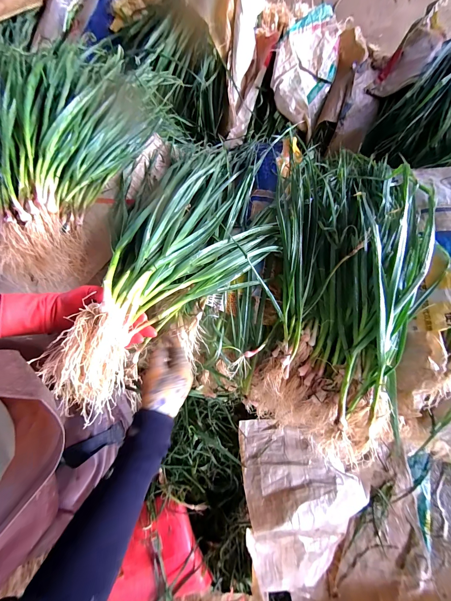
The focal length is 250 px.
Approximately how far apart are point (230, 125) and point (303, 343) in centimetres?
79.2

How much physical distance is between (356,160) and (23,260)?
857 millimetres

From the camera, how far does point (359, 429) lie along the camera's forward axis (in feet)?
1.707

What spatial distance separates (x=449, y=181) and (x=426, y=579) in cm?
153.1

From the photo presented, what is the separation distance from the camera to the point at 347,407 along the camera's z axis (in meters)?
0.494

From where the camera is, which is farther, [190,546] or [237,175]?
[190,546]

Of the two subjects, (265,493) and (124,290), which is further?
(265,493)

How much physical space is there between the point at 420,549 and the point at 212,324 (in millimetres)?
1418

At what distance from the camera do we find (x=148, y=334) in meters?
0.407

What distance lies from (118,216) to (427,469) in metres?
1.611

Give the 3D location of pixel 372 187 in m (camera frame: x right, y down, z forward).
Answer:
(0.349, -0.269, 0.583)

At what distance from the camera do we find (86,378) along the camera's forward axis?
0.311 metres

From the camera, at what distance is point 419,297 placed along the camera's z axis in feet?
1.699

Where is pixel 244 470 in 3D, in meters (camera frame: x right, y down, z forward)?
(0.068, 0.620, 0.894)

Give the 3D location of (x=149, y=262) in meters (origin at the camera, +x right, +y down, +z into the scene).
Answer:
(-0.131, -0.066, 0.423)

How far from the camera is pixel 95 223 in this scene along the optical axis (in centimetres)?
64.9

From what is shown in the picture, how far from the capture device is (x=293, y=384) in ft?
1.729

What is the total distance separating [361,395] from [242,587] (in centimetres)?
113.5

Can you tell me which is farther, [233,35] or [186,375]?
[233,35]

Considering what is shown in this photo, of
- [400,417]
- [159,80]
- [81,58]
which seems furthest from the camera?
[159,80]

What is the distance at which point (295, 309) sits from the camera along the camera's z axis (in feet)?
1.699

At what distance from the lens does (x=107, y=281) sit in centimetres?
37.3

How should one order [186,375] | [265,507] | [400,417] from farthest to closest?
[265,507] → [400,417] → [186,375]
